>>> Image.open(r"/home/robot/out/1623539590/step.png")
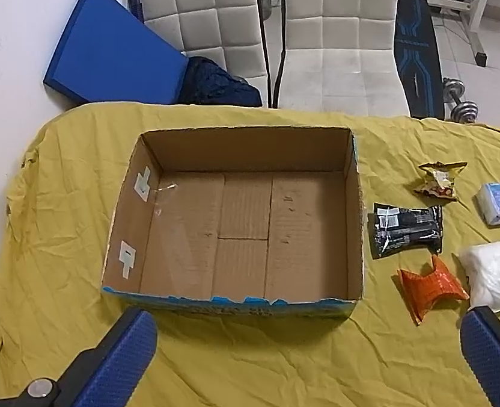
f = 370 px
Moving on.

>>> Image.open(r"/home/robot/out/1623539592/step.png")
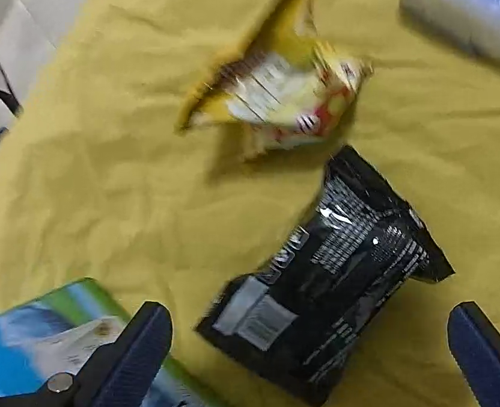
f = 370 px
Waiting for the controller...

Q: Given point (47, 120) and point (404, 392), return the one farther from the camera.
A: point (47, 120)
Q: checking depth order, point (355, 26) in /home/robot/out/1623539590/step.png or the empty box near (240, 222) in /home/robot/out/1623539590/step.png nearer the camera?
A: the empty box near (240, 222) in /home/robot/out/1623539590/step.png
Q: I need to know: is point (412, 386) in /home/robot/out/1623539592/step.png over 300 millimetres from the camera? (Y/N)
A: N
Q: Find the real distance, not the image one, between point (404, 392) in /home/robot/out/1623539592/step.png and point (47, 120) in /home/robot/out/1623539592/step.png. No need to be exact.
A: about 243 millimetres
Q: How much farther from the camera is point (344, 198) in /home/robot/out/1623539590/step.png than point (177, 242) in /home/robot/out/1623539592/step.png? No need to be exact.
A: 368 millimetres
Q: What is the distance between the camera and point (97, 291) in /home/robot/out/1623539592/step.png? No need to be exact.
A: about 200 millimetres
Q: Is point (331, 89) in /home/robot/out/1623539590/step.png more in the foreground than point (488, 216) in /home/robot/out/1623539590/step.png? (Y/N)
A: N
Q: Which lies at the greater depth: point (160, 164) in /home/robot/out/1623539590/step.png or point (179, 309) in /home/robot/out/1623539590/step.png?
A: point (160, 164) in /home/robot/out/1623539590/step.png
